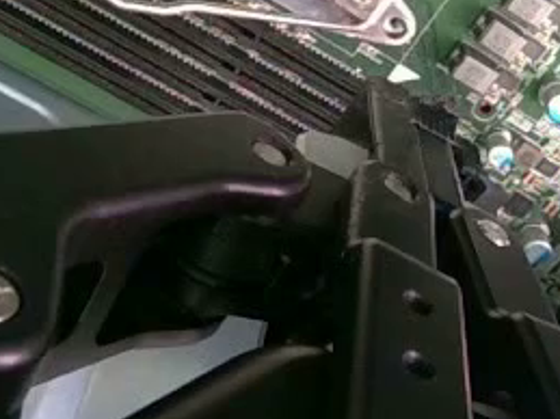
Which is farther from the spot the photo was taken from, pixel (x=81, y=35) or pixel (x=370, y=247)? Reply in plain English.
Pixel (x=81, y=35) is the farther one.
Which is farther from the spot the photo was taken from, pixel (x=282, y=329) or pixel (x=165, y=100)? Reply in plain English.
Pixel (x=165, y=100) is the farther one.
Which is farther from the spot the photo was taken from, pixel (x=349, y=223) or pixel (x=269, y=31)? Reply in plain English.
Pixel (x=269, y=31) is the farther one.
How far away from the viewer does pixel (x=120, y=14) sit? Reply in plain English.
21.0 cm or so.
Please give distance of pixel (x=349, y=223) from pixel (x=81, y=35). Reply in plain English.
Somewhere around 12.8 cm.
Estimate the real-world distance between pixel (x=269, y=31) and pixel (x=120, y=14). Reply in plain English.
I get 3.7 cm.
